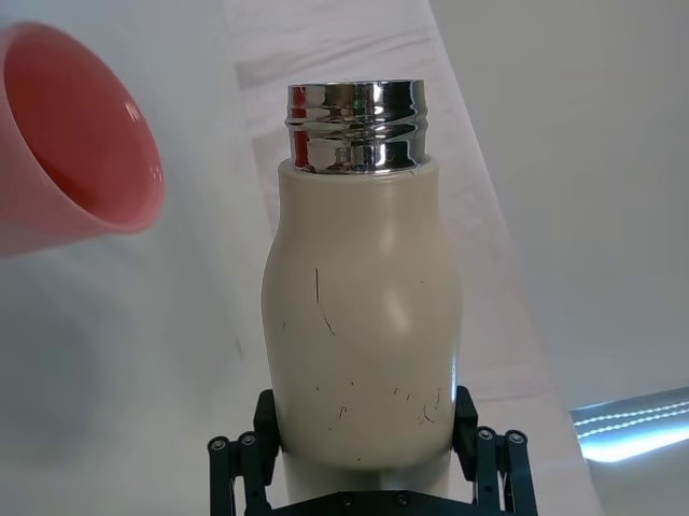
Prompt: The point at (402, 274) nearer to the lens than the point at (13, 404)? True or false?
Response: true

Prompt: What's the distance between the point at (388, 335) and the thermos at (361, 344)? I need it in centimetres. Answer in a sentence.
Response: The direct distance between the point at (388, 335) and the thermos at (361, 344) works out to 0.8cm.

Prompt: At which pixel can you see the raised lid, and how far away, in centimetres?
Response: I don't see any raised lid in this image.

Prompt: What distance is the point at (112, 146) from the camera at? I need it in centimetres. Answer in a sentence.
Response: From the lens, the point at (112, 146) is about 16.5cm away.

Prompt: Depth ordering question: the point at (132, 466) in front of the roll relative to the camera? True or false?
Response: No roll in view, so I can't say.

